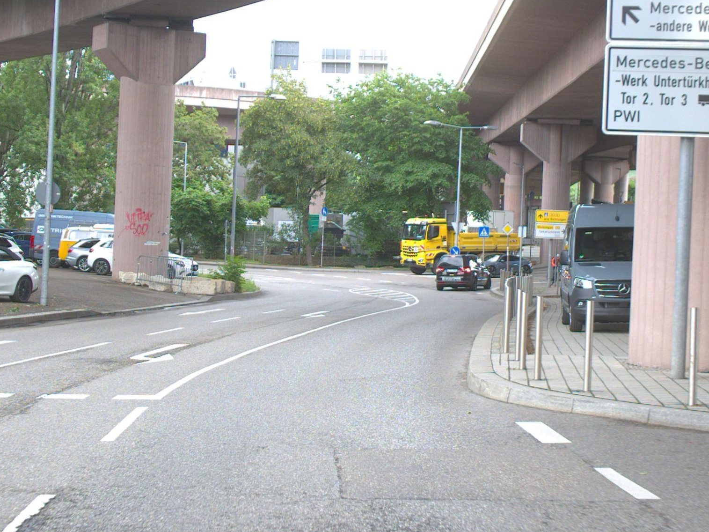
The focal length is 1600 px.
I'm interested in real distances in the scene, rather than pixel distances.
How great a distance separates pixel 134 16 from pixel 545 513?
4898cm

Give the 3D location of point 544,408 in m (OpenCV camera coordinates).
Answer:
(1.87, 1.40, 15.92)

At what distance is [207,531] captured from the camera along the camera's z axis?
8876mm

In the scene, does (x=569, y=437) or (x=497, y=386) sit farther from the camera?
(x=497, y=386)

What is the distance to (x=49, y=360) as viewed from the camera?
75.3ft

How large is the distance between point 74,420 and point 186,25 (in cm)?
4465

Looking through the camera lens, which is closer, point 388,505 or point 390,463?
point 388,505

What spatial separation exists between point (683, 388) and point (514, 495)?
7.40 metres

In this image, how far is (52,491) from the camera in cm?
1028

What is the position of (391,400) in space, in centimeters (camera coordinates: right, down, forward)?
(39, 143, 1718)

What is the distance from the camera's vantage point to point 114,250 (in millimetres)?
63165

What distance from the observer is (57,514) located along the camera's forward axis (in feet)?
30.6

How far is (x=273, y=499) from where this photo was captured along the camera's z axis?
9.95 m

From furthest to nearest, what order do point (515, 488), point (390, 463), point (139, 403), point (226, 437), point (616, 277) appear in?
point (616, 277), point (139, 403), point (226, 437), point (390, 463), point (515, 488)

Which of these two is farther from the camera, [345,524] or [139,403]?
[139,403]

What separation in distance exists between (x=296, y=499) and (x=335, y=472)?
1.56 metres

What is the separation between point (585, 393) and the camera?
16426 millimetres

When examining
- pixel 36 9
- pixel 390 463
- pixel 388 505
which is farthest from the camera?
pixel 36 9

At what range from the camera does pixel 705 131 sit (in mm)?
17840

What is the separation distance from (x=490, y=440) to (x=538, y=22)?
6785cm

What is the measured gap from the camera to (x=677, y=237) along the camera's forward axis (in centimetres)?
1945

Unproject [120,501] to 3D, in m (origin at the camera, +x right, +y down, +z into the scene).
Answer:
(-1.45, 1.45, 9.90)

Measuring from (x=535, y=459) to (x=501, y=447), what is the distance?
91cm
